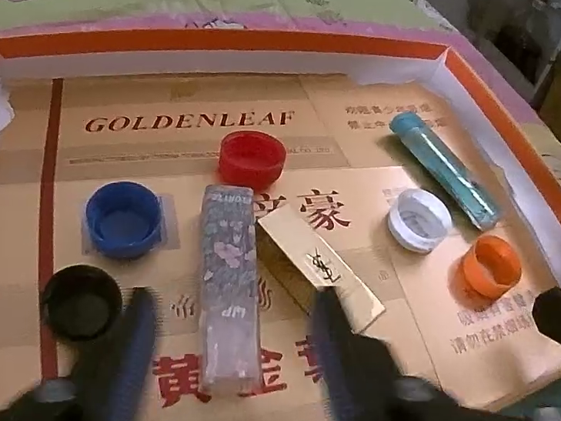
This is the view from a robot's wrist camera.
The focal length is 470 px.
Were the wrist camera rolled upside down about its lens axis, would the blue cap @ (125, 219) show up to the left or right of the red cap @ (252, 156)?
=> right
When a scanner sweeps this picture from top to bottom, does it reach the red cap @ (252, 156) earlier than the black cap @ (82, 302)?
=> yes
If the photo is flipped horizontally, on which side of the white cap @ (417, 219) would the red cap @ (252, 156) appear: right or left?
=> right
